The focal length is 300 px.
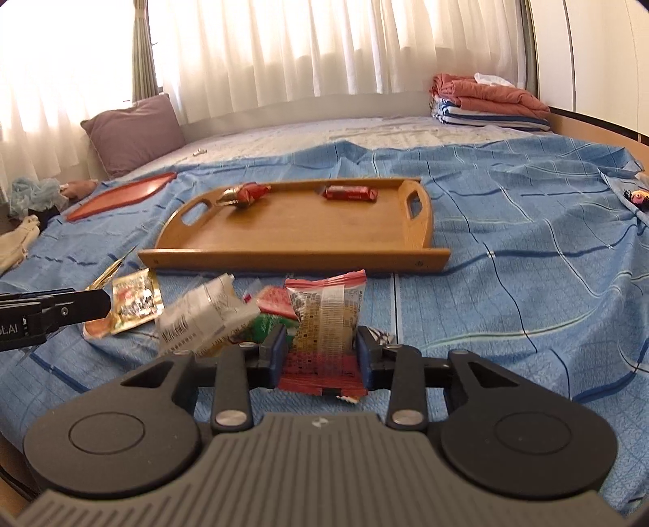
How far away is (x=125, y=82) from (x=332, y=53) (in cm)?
123.4

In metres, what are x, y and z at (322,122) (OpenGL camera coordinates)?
(0.010, 0.718, -1.493)

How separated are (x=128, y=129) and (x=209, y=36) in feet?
2.437

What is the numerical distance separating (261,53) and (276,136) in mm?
659

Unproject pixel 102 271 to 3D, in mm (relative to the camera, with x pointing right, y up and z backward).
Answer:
(-308, -19, -345)

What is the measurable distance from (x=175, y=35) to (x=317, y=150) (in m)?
1.592

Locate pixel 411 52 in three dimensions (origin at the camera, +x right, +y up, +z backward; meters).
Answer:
(0.493, 1.122, -1.324)

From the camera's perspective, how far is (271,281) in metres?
0.312

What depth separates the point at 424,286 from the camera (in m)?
0.274

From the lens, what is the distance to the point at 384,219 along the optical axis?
1.291ft

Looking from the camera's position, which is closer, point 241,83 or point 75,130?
point 75,130

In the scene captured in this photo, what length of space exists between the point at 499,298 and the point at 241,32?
6.024 feet

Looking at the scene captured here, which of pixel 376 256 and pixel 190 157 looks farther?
pixel 190 157

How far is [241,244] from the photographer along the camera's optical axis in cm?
37.9

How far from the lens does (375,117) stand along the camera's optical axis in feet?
5.055

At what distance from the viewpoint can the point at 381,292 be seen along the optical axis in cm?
27.5

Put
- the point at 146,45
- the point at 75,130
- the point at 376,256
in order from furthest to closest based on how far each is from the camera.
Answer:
1. the point at 146,45
2. the point at 75,130
3. the point at 376,256

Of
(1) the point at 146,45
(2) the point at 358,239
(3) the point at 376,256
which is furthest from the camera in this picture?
(1) the point at 146,45

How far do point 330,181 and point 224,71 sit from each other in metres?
1.506

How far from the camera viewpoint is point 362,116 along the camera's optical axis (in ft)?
5.099

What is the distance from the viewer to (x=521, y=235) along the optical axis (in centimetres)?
28.7

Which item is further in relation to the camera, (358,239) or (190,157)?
(190,157)

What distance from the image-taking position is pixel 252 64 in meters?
1.452
